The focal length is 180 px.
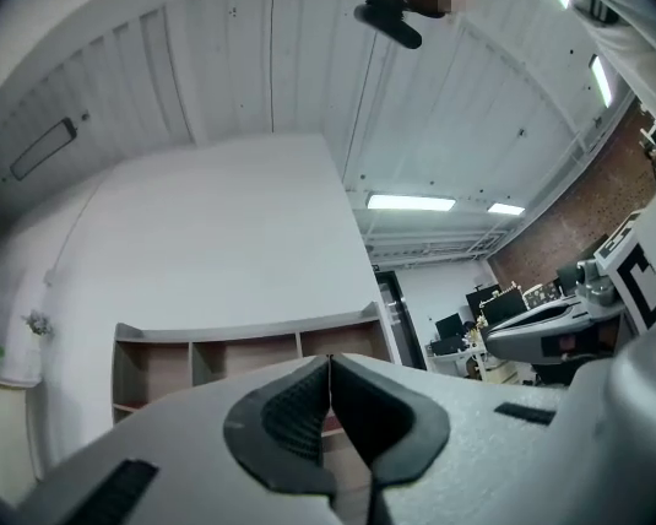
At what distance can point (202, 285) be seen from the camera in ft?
4.238

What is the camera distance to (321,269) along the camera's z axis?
1.475 m

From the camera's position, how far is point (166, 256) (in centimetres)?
135.0

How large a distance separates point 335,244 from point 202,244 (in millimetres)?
1178

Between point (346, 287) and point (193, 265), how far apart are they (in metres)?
1.285

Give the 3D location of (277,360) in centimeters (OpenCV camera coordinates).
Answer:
(-30.6, 59.4, 103.0)

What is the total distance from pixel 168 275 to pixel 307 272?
119.1 cm

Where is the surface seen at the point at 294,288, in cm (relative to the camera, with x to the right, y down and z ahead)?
(-24.9, 19.9, 137.0)

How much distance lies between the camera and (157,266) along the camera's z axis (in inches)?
50.98

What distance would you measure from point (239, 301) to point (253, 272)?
0.243 m

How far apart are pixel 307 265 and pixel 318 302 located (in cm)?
31.6

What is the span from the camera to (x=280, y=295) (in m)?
1.334

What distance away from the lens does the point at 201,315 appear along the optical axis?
118.4 cm

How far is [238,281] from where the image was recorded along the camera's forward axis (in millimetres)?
1343

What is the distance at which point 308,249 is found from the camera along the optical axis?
1.550 metres

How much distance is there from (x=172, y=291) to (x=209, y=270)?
0.357 metres

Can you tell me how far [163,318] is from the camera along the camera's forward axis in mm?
1126

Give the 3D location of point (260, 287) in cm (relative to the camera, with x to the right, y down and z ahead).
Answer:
(-50.8, 19.0, 134.3)
